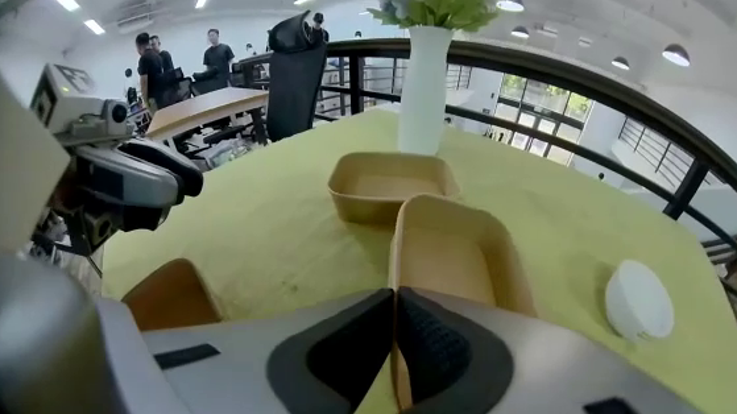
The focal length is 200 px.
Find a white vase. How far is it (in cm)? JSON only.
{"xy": [425, 92], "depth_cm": 34.4}
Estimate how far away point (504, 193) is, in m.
0.320
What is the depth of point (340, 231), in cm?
23.5
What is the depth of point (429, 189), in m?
0.311
